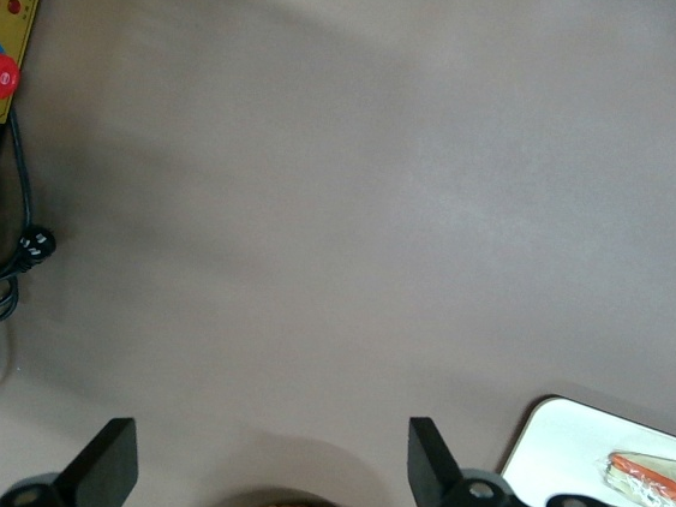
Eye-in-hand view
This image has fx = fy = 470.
### What's the camera's distance to the sandwich at (660, 483)?
about 52.0 centimeters

### Straight-line distance, the spot at (262, 237) to the spot at (407, 437)?
about 30.1 centimeters

### Checking: how far is the spot at (407, 437) from my camera right now?
about 56.7 centimeters

### Is the spot at (193, 349) out past 30 centimeters from the camera?
yep

### Guess how far the spot at (356, 268) is from the lens.
about 51.7 centimeters

### Is distance camera to the spot at (227, 180) smaller than 100 centimeters?
yep

### the camera and the spot at (262, 237) more than 100 centimeters apart?
nope

### Camera distance of the spot at (96, 170)?
about 49.9 centimeters

